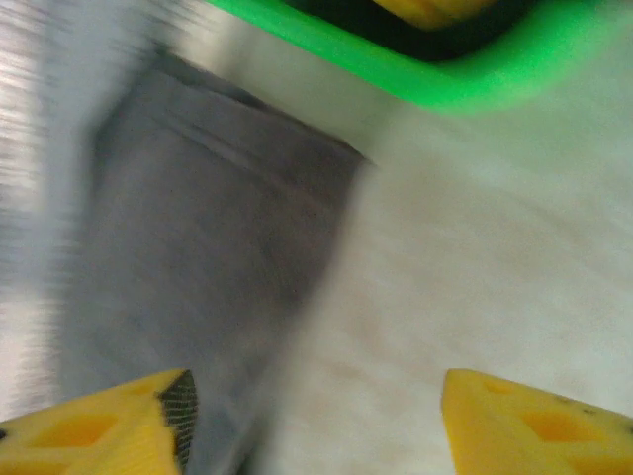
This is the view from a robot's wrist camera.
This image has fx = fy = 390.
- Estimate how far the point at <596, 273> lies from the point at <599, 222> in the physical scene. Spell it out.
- three centimetres
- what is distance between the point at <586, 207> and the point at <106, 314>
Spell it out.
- seventy centimetres
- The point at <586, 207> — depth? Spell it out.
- twenty-two centimetres
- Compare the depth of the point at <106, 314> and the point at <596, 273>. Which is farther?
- the point at <106, 314>
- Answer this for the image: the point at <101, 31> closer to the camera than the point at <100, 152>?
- yes
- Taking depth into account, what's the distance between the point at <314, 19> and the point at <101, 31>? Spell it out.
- twenty-seven centimetres
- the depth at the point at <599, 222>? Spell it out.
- twenty-two centimetres
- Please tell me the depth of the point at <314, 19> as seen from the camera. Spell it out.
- twenty-six centimetres
